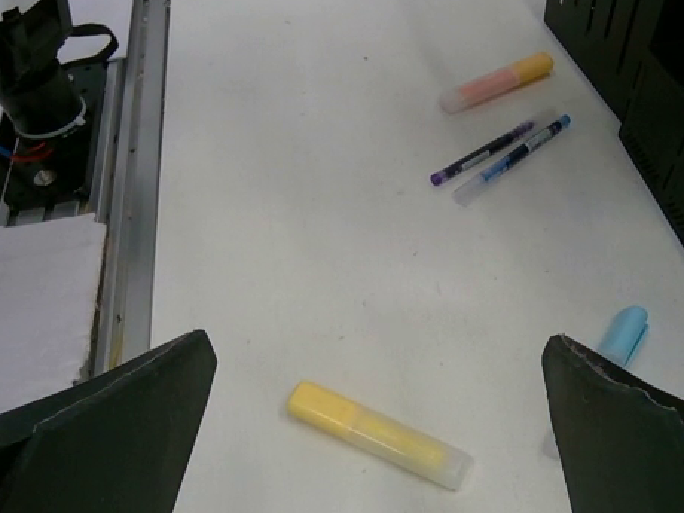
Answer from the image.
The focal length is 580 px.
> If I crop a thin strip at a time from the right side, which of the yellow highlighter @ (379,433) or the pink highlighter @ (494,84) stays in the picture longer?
The yellow highlighter
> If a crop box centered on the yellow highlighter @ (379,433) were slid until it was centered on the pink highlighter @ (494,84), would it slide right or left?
Right
